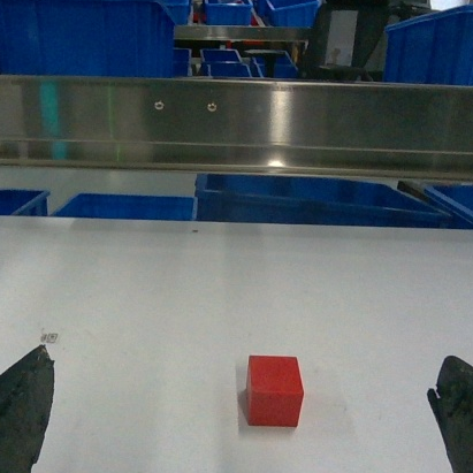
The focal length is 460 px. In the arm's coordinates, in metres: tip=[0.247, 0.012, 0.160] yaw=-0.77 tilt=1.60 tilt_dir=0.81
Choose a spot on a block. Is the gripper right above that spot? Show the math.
Block: at (275, 389)
Spot straight below the gripper: below the image
Error right in the image ≈ 0.041 m
Error up in the image ≈ 0.156 m
Image right, in the arm's axes = (cos(yaw), sin(yaw)) = (cos(-0.77), sin(-0.77)) = (0.718, -0.696)
Image up, in the arm's axes = (-sin(yaw), cos(yaw)) = (0.696, 0.718)
Move = error right × image right + error up × image up = 0.041 × (0.718, -0.696) + 0.156 × (0.696, 0.718) = (0.138, 0.083) m
Goal = tip + move = (0.247, 0.012) + (0.138, 0.083) = (0.385, 0.095) m
Distance to move = √(0.138² + 0.083²) = 0.161 m
Lined up (within 0.02 m)? 0.161 ≥ 0.02, so no
